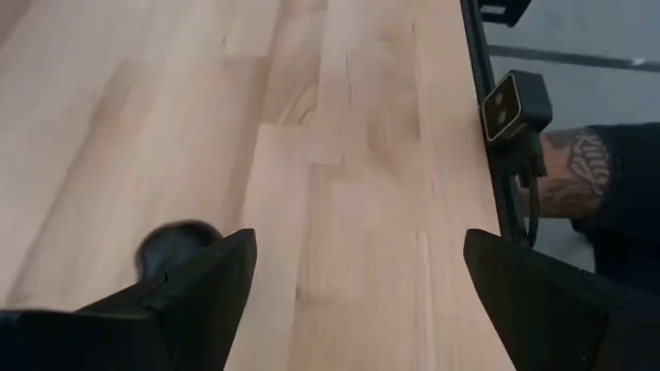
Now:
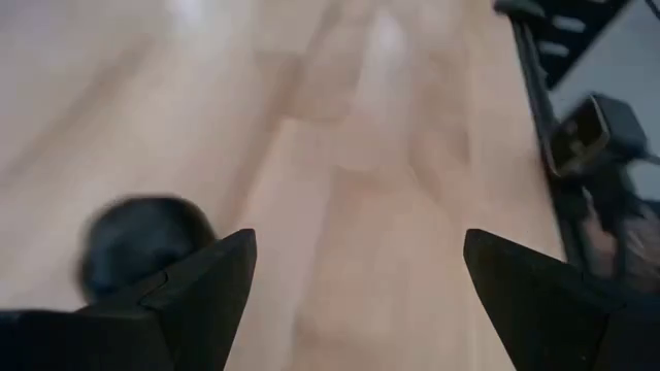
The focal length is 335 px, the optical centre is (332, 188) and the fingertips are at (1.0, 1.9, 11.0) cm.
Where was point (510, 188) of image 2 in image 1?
[455, 154]
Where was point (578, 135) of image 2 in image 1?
[502, 107]
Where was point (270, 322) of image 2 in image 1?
[277, 297]
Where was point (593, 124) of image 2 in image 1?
[513, 98]
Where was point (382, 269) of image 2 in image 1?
[357, 241]
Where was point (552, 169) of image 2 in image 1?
[486, 134]
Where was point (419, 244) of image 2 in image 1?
[385, 216]
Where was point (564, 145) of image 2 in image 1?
[494, 115]
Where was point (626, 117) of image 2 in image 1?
[537, 92]
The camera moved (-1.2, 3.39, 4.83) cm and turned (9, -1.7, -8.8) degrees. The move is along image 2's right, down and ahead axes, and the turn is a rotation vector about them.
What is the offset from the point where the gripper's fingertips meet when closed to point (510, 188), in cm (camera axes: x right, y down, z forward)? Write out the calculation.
In image 1: (455, 154)
Lens distortion: small
Without the rotation = (455, 154) rotated by (-9, 1.7, 8.8) degrees = (466, 227)
Shift in x = 466 - 510 = -44 px
Pixels from centre = 466 - 332 = 134 px
Depth = (focal length · move right - pixels from centre · move ahead) / shift = (335 · (-1.2) - 134 · 4.83) / (-44) = (-402 - 647.22) / (-44) = -1049.22 / (-44) = 23.8 cm
Right of the camera = (x - centre x) · depth / focal length = (510 - 332) · 23.8 / 335 = 12.6 cm
Down from the camera = (y - centre y) · depth / focal length = (188 - 188) · 23.8 / 335 = 0.0 cm
Offset = (right, down, depth) - fingertips = (12.6, 0.0, 23.8) - (1.0, 1.9, 11.0) = (11.6, -1.9, 12.8) cm
Between the fingers? no
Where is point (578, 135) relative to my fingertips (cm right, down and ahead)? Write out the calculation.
In image 1: (502, 107)
Lens distortion: small
Without the rotation = (502, 107) rotated by (-9, 1.7, 8.8) degrees = (518, 187)
Shift in x = 518 - 578 = -60 px
Pixels from centre = 518 - 332 = 186 px
Depth = (focal length · move right - pixels from centre · move ahead) / shift = (335 · (-1.2) - 186 · 4.83) / (-60) = (-402 - 898.38) / (-60) = -1300.38 / (-60) = 21.7 cm
Right of the camera ≈ 16.1 cm
Down from the camera ≈ -3.5 cm
Offset = (right, down, depth) - fingertips = (16.1, -3.5, 21.7) - (1.0, 1.9, 11.0) = (15.1, -5.4, 10.7) cm
Between the fingers? no
